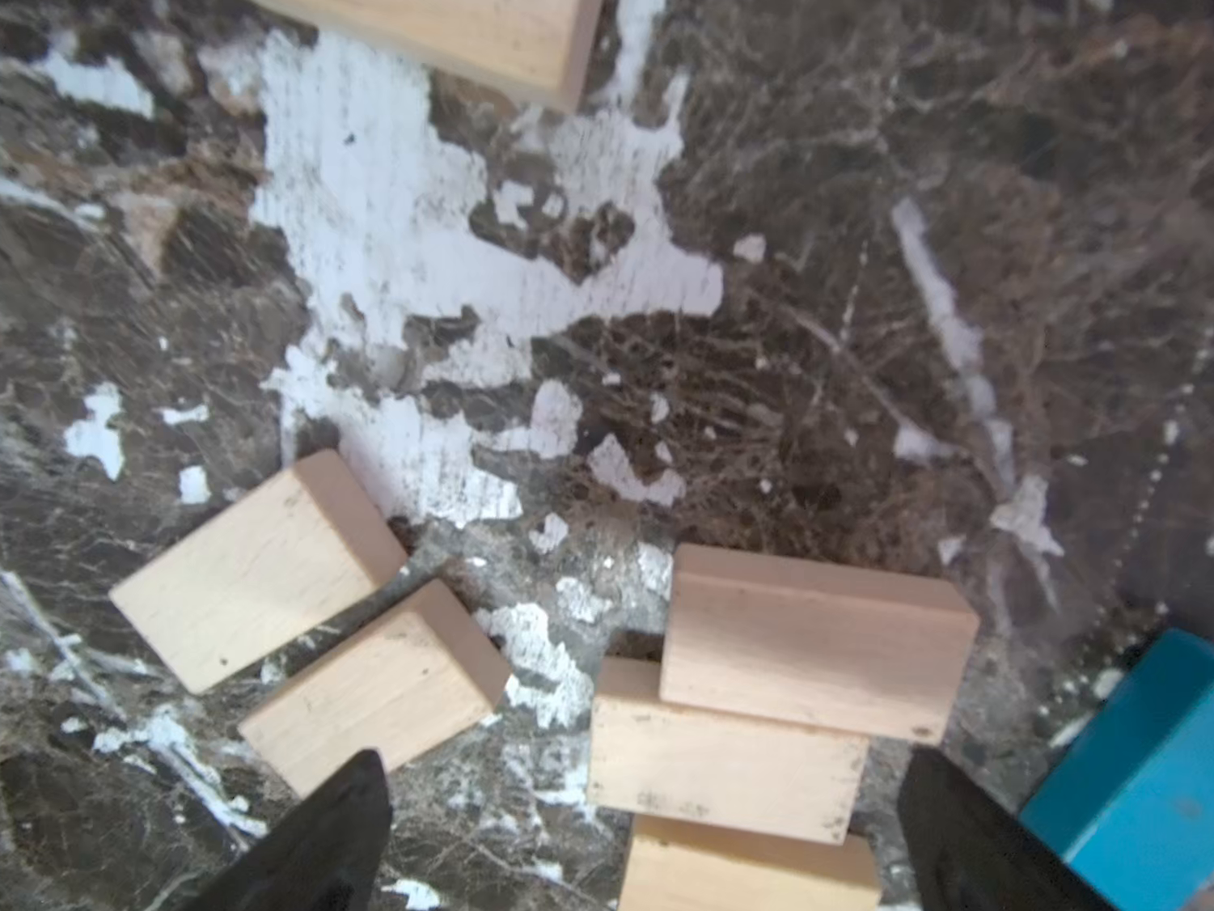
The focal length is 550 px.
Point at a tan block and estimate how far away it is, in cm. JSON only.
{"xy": [301, 549], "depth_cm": 11.5}
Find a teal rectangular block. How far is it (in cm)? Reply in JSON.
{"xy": [1207, 739], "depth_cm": 10.7}
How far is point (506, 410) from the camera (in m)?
0.117
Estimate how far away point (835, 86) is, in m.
0.094
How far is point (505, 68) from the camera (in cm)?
8.4
